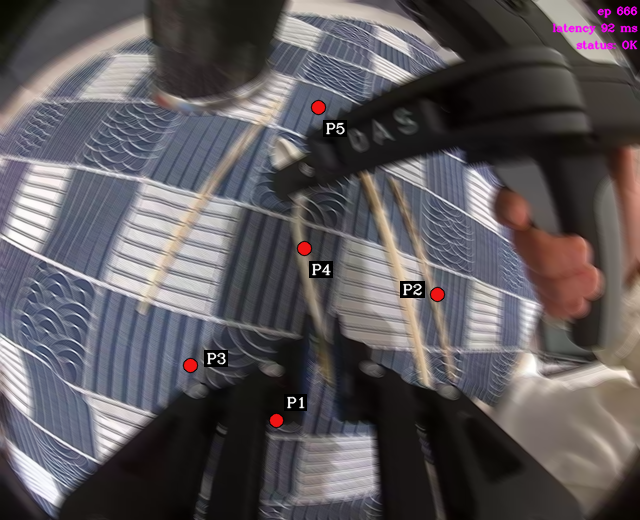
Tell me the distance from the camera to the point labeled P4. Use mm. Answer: 159 mm
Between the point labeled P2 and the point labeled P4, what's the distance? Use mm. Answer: 125 mm
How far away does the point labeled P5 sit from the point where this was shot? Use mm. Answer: 192 mm
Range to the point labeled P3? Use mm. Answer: 122 mm
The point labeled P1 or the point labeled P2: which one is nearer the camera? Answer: the point labeled P1
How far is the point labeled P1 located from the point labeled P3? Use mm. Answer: 82 mm
